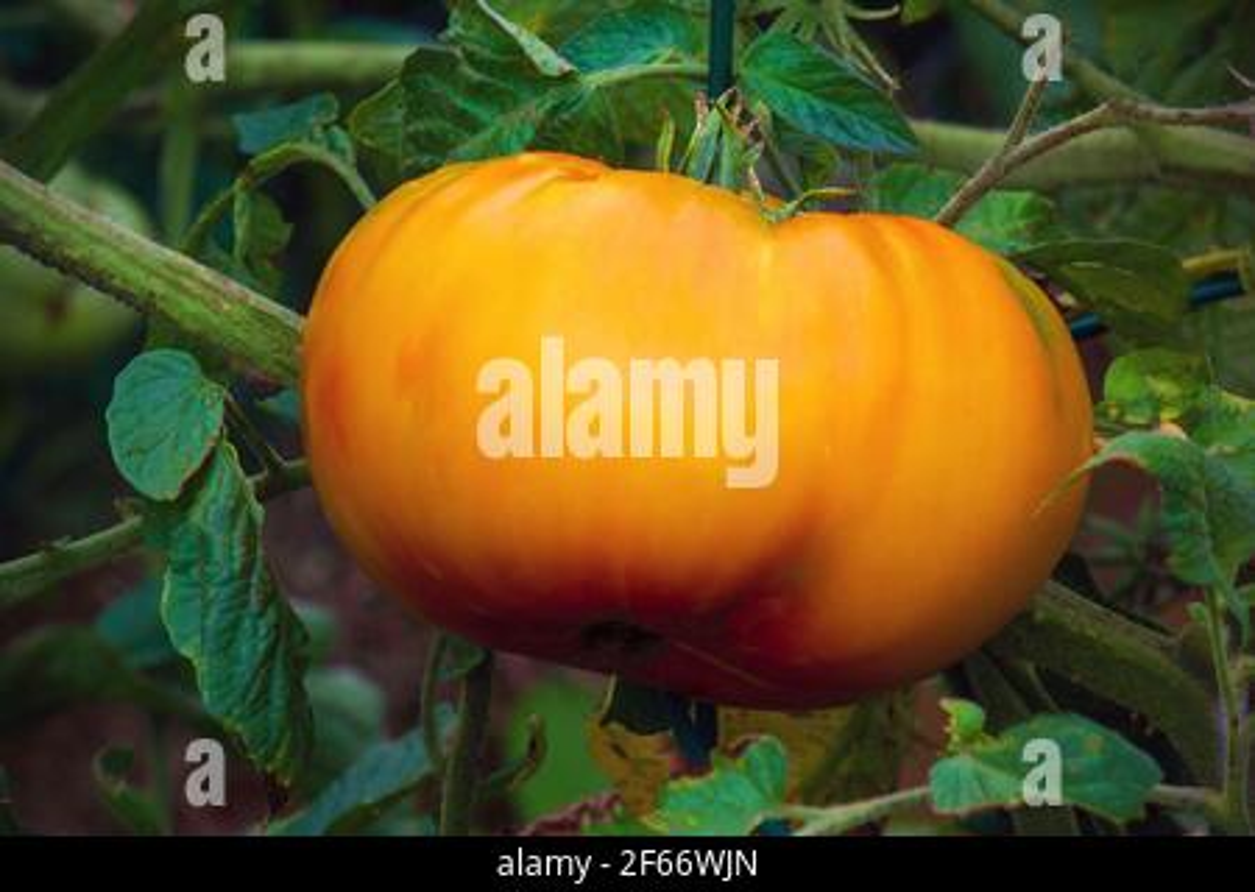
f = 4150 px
Tell me if the green leaf @ x=235, y=620 would slide into a 3.5 centimeters opening without touching the sides. Format: JSON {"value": true}
Compute the real length of the tomato @ x=698, y=517. [cm] Format: JSON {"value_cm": 11.0}
Need the green leaf @ x=235, y=620's length. [cm] Format: JSON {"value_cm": 5.2}
